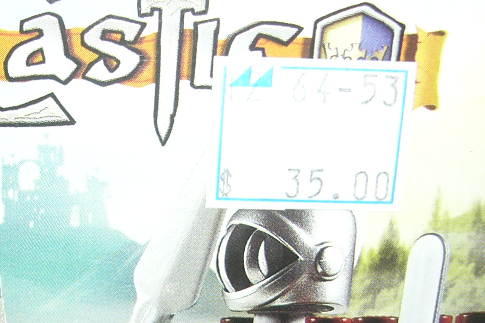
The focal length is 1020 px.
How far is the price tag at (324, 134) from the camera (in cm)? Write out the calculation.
Opposite edges: (217, 102), (412, 102)
True size ≈ 2.5 cm
Size in the image = 412 - 217 = 195 px
Depth = focal length × true size / size in the image = 1020 × 2.5 / 195 = 13.1 cm
